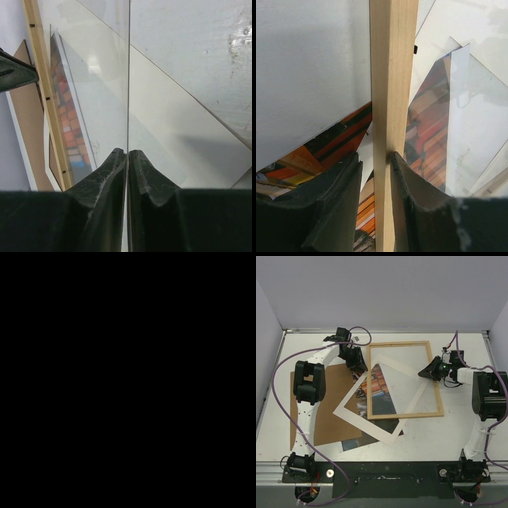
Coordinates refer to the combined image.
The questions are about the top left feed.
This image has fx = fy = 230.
Which is closer to where the photo was taken from, the spot at (66, 100) or the spot at (247, 127)?
The spot at (247, 127)
From the camera's point of view, is the spot at (240, 96) more than 30 centimetres away?
No
How far apart are the spot at (176, 161) and the spot at (240, 96) in real space, point to point (centimeters)?
7.0 centimetres
The spot at (126, 40) is how far from the camera (centimeters)?
17.9 centimetres
What's the distance from my viewpoint to the spot at (176, 161) (centimeters)?
16.8 centimetres
